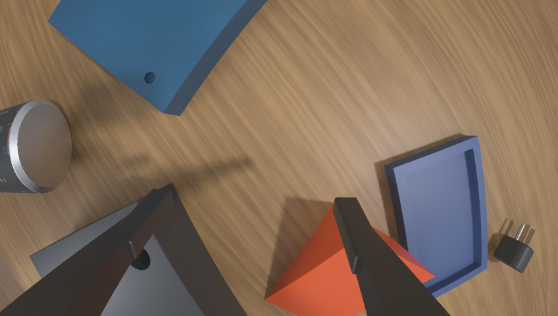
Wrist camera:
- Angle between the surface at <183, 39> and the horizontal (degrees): 0
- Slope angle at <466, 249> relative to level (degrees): 0
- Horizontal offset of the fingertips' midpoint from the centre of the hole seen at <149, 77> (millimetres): 87
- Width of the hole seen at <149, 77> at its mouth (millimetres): 7
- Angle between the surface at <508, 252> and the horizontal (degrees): 90
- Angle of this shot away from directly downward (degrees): 5
